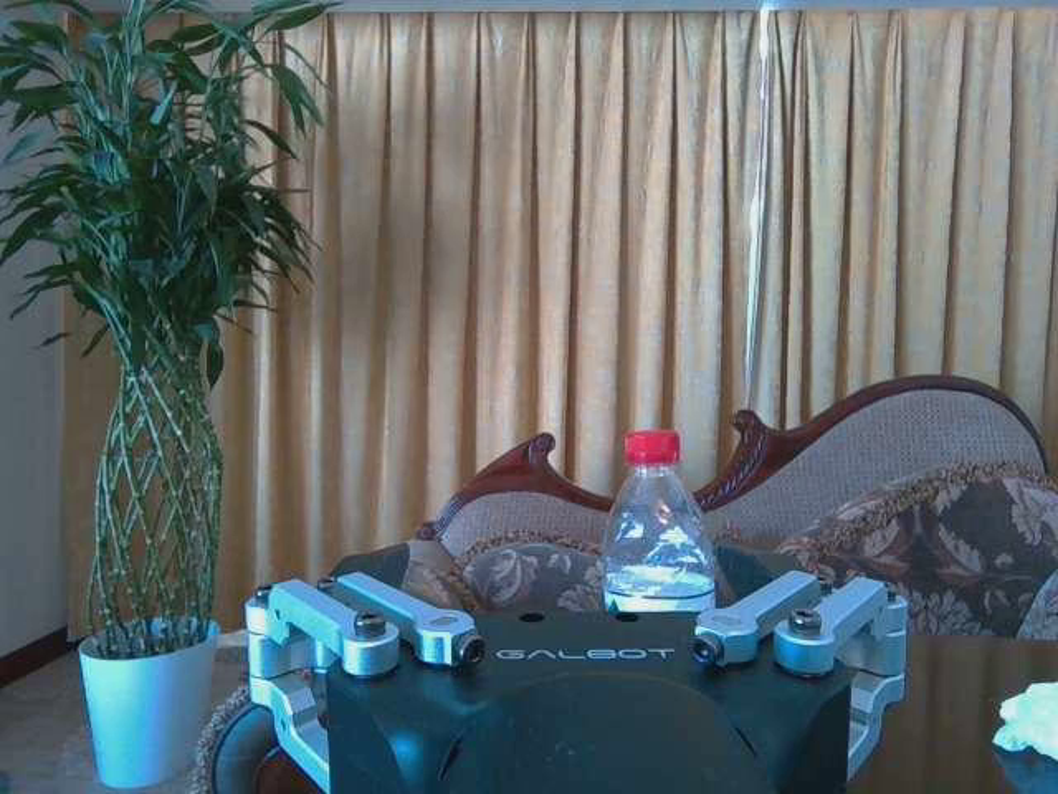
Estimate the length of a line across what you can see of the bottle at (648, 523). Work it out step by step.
Physical size ≈ 5.4 cm
Edge pixels: (609, 523), (701, 523)
Size in pixels = 701 − 609 = 92 px
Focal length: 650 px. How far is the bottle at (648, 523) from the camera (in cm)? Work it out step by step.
Distance = focal length × physical size ÷ size in pixels = 650 × 5.4 ÷ 92 = 38.2 cm
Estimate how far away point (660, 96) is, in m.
2.295
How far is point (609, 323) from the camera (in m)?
2.313
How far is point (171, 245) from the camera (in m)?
1.611
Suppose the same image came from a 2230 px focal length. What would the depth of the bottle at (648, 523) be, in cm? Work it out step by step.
Distance = focal length × physical size ÷ size in pixels = 2230 × 5.4 ÷ 92 = 130.9 cm
